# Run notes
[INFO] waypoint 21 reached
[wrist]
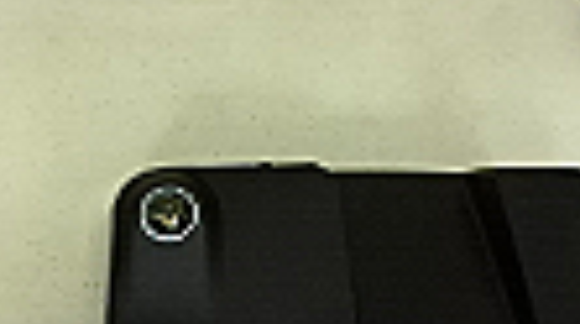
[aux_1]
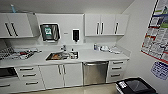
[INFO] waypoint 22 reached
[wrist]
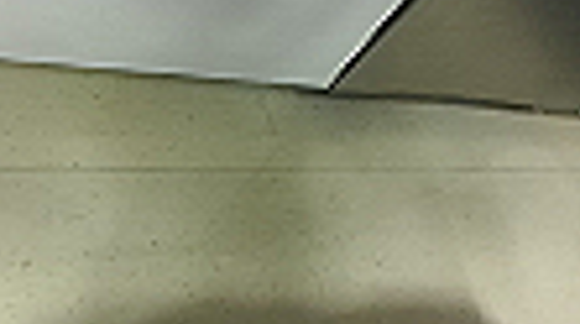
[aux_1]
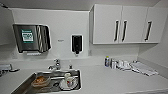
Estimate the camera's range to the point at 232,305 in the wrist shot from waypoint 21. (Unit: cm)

43.2

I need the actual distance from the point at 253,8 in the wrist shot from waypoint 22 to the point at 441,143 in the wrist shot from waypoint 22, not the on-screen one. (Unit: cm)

54.5

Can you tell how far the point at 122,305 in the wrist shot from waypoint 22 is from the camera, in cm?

59.7

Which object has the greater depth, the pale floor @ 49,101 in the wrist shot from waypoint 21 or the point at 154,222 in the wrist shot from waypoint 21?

pale floor @ 49,101 in the wrist shot from waypoint 21

